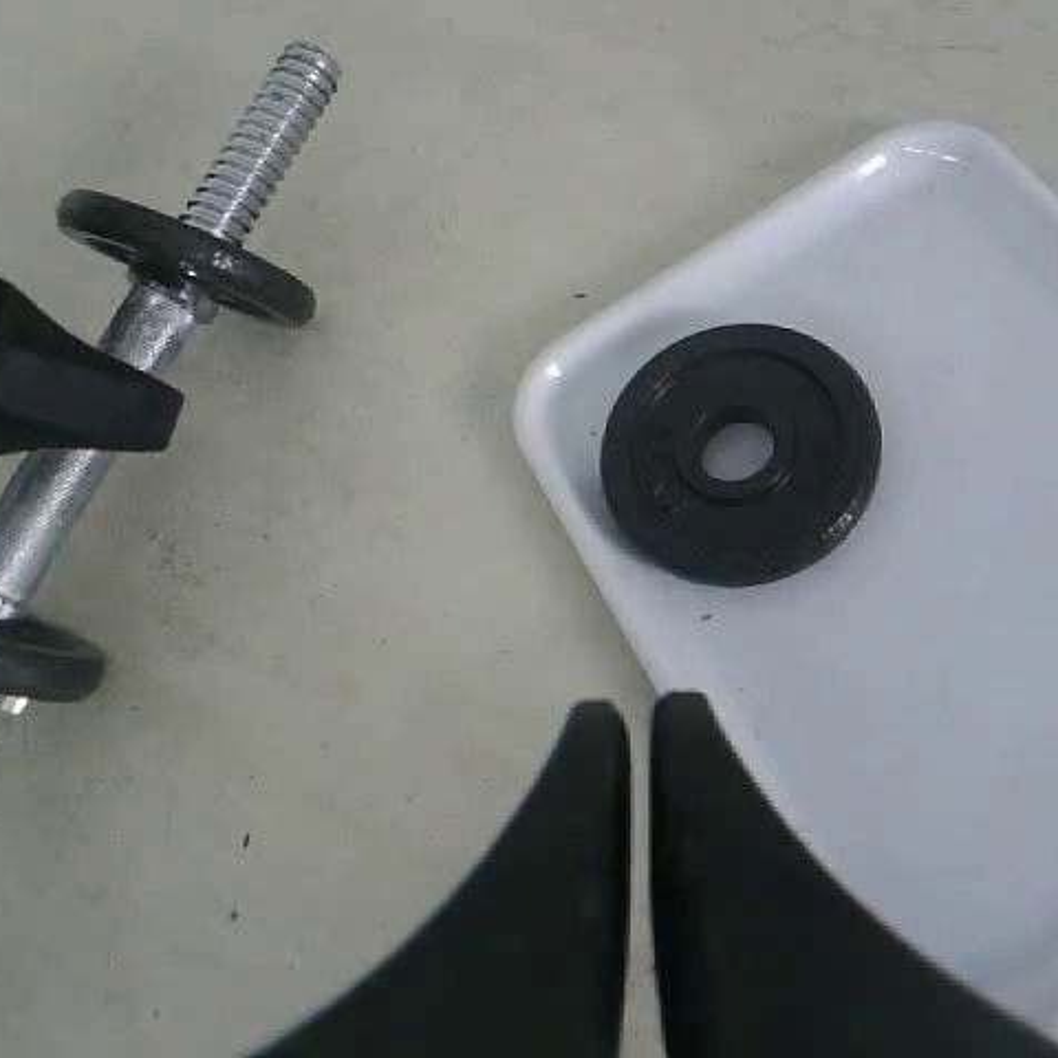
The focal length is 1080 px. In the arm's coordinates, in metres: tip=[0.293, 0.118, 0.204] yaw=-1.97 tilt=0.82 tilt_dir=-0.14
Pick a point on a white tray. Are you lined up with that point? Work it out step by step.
White tray: pixel (1041, 710)
Going straight down, the gripper lands at: (808, 903)
Gap right in the image ≈ 0.069 m
Gap up in the image ≈ 0.051 m
Image right, in the arm's axes = (cos(yaw), sin(yaw)) = (cos(-1.97), sin(-1.97)) = (-0.389, -0.921)
Image up, in the arm's axes = (-sin(yaw), cos(yaw)) = (0.921, -0.389)
Move = gap right * image right + gap up * image up = 0.069 * (-0.389, -0.921) + 0.051 * (0.921, -0.389) = (0.020, -0.083) m
Target = tip + move = (0.293, 0.118) + (0.020, -0.083) = (0.313, 0.035) m
Length of the move = sqrt(0.020^2 + (-0.083)^2) = 0.085 m
Lined up (within 0.02 m)? 0.085 >= 0.02, so no
